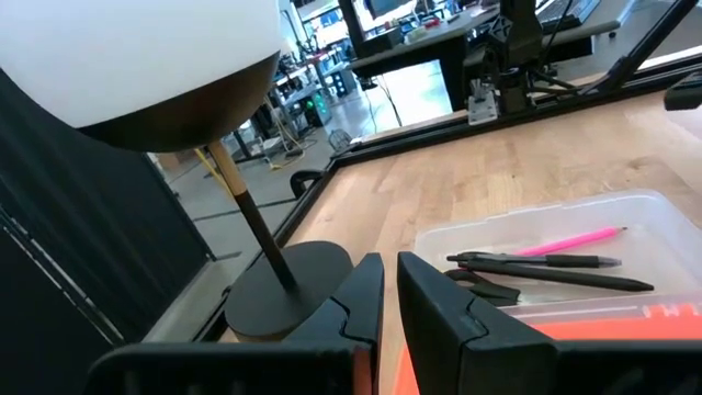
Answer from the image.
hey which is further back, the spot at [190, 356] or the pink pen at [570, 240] The pink pen at [570, 240]
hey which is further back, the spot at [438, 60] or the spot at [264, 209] The spot at [264, 209]
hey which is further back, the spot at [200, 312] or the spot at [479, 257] The spot at [200, 312]
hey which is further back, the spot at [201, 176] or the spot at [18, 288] The spot at [201, 176]
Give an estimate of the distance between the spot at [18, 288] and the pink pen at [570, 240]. 1.98 metres
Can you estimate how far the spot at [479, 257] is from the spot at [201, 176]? 4.71 metres
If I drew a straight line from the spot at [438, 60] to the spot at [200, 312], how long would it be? 1.73 metres
